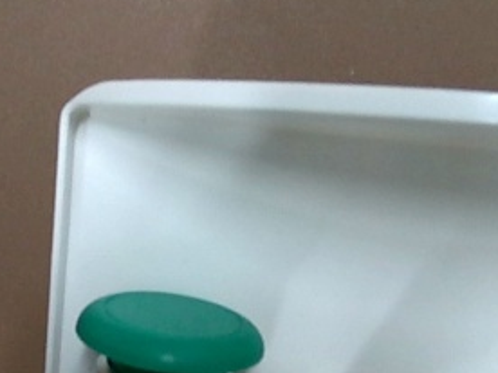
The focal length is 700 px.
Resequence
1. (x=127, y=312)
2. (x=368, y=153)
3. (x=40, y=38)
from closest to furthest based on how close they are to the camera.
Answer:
(x=127, y=312) → (x=368, y=153) → (x=40, y=38)

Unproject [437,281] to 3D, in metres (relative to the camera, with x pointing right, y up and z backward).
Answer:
(0.044, -0.023, -0.166)

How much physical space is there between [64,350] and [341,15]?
5.79 inches

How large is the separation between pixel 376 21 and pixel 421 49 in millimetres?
18

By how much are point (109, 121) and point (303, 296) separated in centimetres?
6.0

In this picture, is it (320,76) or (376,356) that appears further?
(320,76)

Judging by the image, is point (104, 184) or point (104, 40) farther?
point (104, 40)

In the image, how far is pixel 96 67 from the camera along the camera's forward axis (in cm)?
23.2

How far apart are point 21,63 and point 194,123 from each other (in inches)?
4.14

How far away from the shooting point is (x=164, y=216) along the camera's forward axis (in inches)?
6.13

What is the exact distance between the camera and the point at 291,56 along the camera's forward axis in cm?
23.8

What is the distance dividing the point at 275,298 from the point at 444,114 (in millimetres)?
64

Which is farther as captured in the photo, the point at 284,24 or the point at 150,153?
the point at 284,24

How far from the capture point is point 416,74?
24.1cm

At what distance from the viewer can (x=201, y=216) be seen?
0.157 m

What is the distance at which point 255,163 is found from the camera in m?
0.156

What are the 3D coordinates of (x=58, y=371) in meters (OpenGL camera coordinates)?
(-0.042, -0.041, -0.150)

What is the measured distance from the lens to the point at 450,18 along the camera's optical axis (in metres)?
0.240

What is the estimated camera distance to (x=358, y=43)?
0.240 meters

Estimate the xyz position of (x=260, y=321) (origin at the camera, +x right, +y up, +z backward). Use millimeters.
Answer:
(3, -32, -162)

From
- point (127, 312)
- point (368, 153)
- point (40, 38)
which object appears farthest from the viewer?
point (40, 38)

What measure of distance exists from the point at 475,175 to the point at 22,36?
0.150 m

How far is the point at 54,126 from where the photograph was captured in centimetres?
23.2
